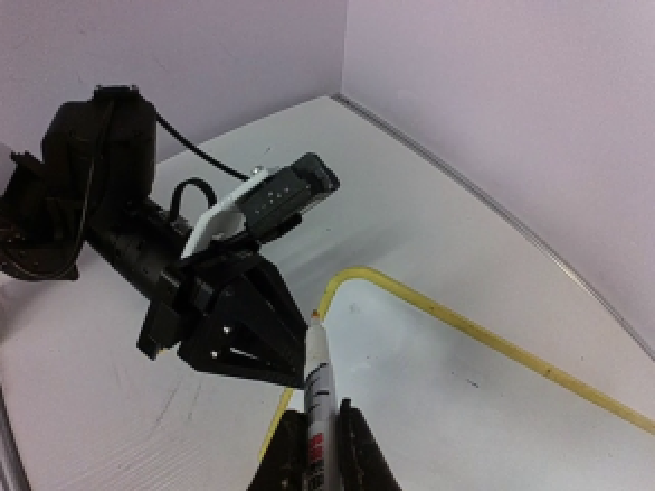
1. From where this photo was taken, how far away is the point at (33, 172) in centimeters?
About 17.8 centimetres
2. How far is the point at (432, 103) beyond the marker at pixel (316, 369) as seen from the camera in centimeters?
About 43.8 centimetres
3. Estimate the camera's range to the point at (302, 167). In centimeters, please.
About 18.2 centimetres
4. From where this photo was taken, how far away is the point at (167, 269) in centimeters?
About 16.9 centimetres
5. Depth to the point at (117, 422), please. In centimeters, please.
About 28.7 centimetres
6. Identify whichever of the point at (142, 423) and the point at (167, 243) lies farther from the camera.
The point at (142, 423)
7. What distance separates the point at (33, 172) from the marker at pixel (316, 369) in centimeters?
About 22.2 centimetres
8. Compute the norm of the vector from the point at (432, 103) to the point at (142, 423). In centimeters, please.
About 61.4 centimetres
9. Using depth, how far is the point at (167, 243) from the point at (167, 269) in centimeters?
About 4.2 centimetres
